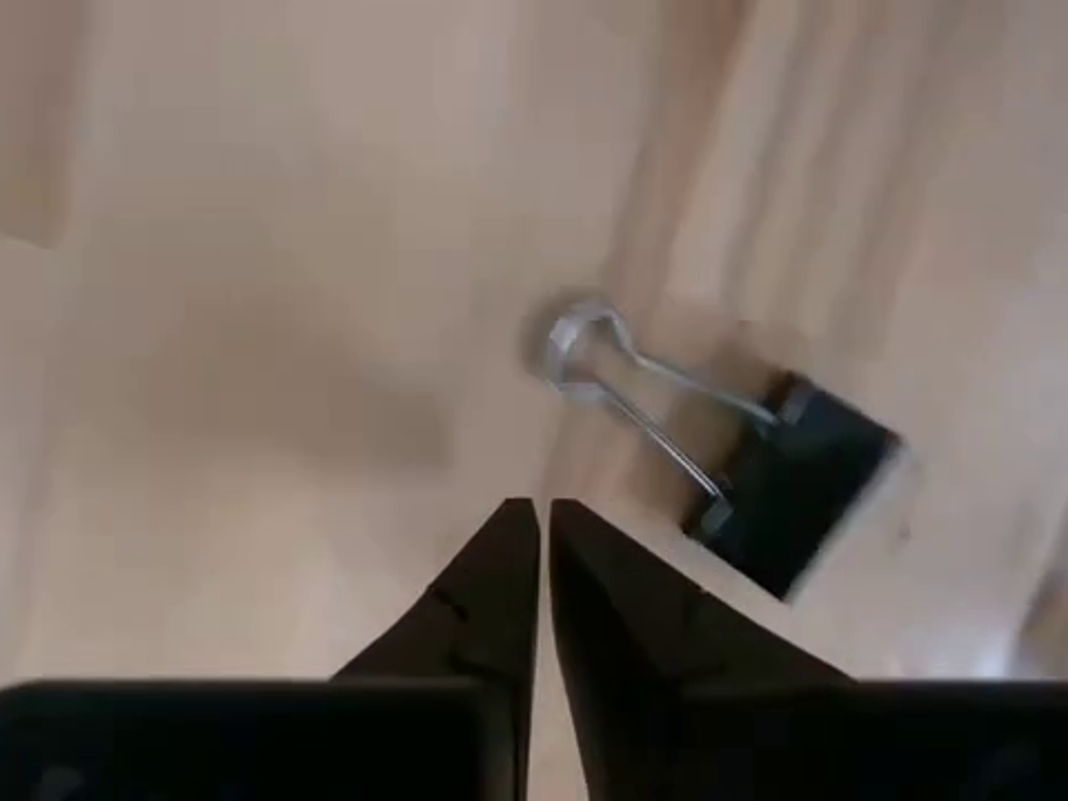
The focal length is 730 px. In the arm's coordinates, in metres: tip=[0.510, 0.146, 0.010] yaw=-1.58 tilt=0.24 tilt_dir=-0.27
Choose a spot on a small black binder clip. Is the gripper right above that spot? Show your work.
Small black binder clip: pixel (793, 481)
Spot straight below the gripper: (546, 510)
Error right in the image ≈ 0.040 m
Error up in the image ≈ 0.004 m
Image right, in the arm's axes = (cos(yaw), sin(yaw)) = (cos(-1.58), sin(-1.58)) = (-0.009, -1.000)
Image up, in the arm's axes = (-sin(yaw), cos(yaw)) = (1.000, -0.009)
Move = error right × image right + error up × image up = 0.040 × (-0.009, -1.000) + 0.004 × (1.000, -0.009) = (0.004, -0.040) m
New position = tip + move = (0.510, 0.146) + (0.004, -0.040) = (0.514, 0.106) m
Distance to move = √(0.004² + (-0.040)²) = 0.040 m
Lined up (within 0.02 m)? 0.040 ≥ 0.02, so no
